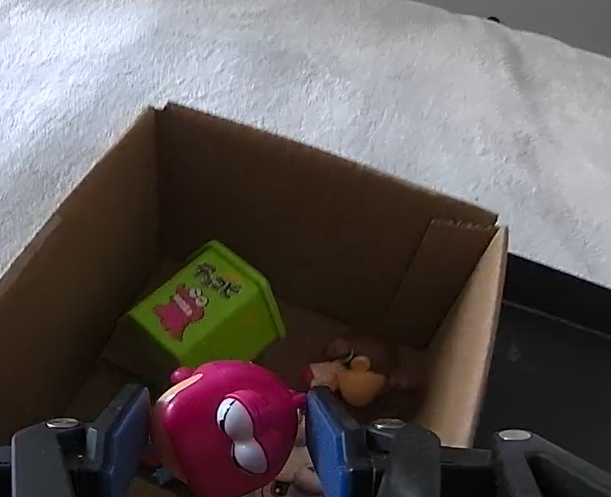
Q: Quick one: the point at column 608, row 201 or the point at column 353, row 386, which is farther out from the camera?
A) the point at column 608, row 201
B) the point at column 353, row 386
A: A) the point at column 608, row 201
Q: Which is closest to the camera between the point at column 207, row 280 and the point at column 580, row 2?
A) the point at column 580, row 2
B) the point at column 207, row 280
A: B) the point at column 207, row 280
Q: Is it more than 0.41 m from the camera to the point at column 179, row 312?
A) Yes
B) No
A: B) No
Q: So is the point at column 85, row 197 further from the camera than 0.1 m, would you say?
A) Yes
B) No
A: A) Yes
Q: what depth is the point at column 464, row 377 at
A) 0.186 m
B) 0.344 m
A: A) 0.186 m
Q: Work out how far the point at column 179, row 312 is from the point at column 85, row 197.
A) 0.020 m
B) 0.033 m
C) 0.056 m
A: C) 0.056 m
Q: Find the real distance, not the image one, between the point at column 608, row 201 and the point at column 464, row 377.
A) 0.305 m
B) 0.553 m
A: A) 0.305 m
